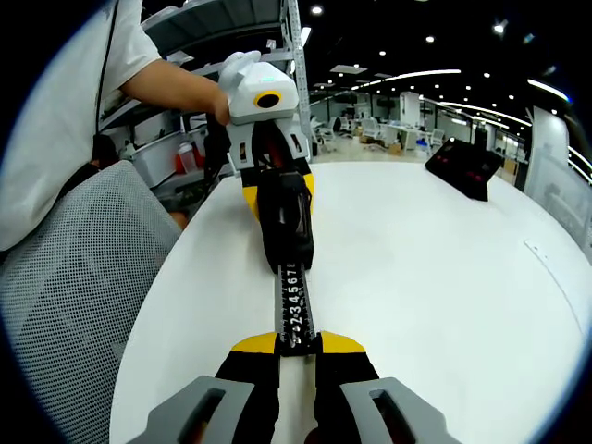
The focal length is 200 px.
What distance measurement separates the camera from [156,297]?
15.8cm

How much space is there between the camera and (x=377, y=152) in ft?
12.529

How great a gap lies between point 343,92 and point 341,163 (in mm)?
5641

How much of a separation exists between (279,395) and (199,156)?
1.247 meters

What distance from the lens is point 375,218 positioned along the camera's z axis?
25.3cm

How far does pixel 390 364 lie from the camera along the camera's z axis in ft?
0.326

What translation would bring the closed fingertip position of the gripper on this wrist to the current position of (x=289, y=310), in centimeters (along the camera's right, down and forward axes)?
(-1.0, -0.9, 0.5)

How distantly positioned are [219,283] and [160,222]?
0.548 ft

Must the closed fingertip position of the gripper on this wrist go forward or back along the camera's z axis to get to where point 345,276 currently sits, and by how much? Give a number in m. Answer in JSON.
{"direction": "forward", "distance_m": 0.048}

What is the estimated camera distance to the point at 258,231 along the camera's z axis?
0.247m

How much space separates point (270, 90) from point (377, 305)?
212 millimetres

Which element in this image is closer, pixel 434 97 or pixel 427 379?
pixel 427 379

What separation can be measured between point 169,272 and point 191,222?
0.400 feet

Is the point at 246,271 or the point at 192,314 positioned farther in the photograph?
the point at 246,271

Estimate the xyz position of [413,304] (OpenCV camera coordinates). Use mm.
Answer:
(96, 59, 136)

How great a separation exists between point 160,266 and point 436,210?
42.9 centimetres

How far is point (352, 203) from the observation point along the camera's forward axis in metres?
0.292

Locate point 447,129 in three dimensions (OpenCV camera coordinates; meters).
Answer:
(4.089, -2.891, 3.649)

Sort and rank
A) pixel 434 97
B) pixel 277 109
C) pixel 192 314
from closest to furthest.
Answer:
pixel 192 314
pixel 277 109
pixel 434 97

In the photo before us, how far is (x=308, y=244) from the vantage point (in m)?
0.170

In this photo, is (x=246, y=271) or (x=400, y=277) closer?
(x=400, y=277)

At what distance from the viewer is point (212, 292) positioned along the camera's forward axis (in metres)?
0.165

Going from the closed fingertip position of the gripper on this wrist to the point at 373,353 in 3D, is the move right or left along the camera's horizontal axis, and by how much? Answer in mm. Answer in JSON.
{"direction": "right", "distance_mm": 47}

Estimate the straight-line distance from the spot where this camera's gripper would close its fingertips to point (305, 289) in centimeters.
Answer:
3.1

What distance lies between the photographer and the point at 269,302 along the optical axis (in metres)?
0.154

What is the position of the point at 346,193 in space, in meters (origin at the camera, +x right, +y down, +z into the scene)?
(0.082, -0.070, 0.324)

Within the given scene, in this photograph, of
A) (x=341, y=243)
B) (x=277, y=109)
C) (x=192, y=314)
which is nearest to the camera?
(x=192, y=314)
